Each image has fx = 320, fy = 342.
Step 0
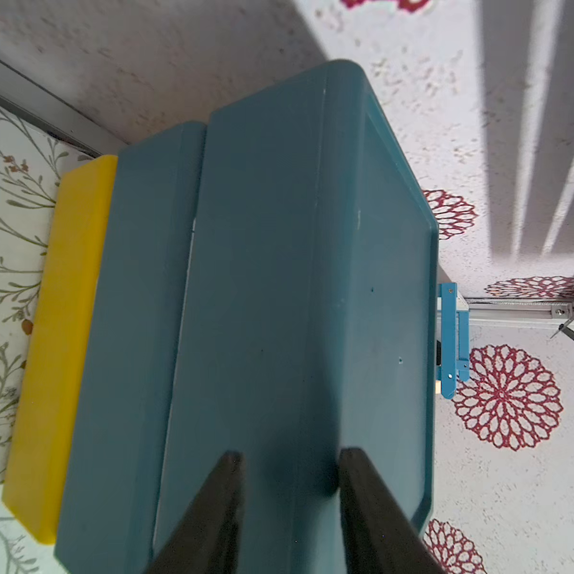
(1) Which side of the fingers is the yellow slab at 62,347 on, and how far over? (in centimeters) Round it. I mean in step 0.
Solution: left: 13
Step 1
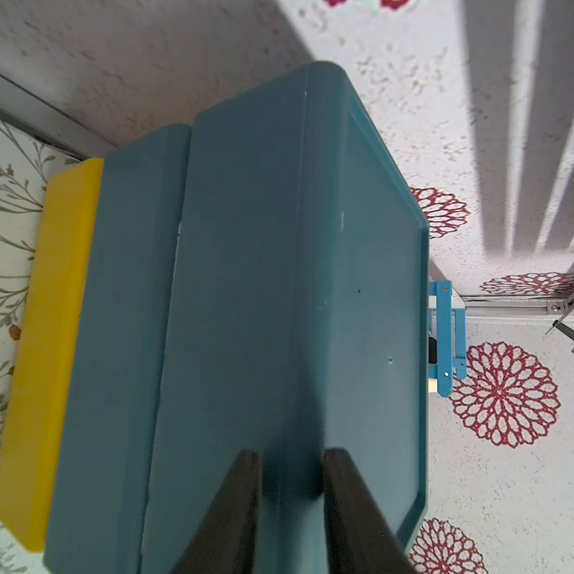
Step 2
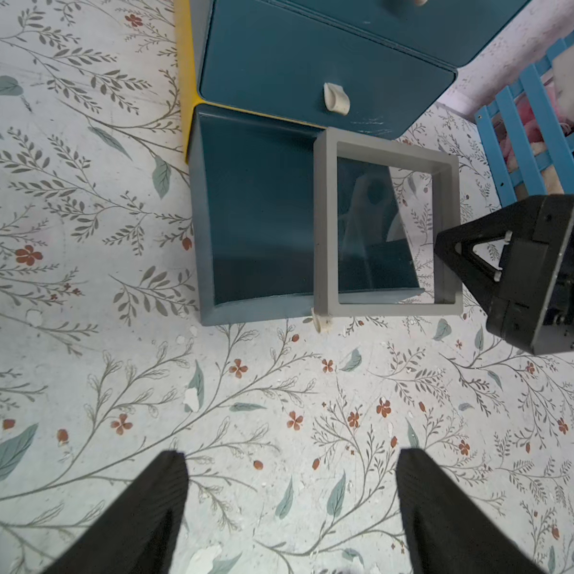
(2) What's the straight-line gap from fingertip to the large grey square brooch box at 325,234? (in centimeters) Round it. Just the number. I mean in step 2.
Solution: 13
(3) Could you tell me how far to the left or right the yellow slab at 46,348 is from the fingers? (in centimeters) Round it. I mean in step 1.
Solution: left: 14
